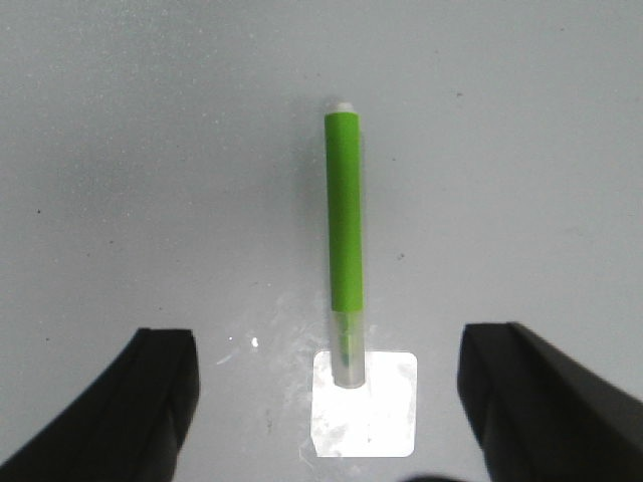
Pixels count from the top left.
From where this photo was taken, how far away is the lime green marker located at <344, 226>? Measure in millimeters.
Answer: The depth is 226 millimeters.
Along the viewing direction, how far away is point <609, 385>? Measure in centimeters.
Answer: Looks like 8.2 centimeters.
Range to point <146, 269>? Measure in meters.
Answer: Point <146, 269> sits about 0.233 meters away.
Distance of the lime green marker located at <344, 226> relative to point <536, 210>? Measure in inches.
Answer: 3.9 inches or so.
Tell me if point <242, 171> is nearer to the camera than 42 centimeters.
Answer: yes
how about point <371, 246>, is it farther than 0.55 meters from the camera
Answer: no
